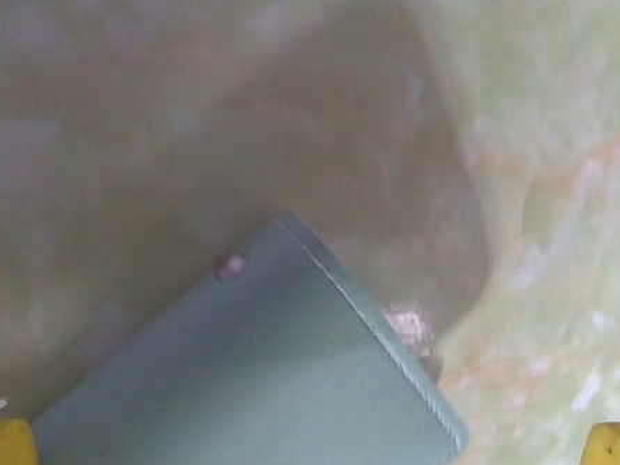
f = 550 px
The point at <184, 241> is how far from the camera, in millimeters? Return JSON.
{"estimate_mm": 111}

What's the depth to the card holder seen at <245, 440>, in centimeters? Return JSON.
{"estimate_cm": 9.8}

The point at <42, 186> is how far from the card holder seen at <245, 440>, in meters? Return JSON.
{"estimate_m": 0.059}

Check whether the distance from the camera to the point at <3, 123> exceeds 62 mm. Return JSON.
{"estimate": true}

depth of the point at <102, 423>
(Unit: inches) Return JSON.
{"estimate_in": 3.8}

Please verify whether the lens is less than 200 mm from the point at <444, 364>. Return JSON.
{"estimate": true}

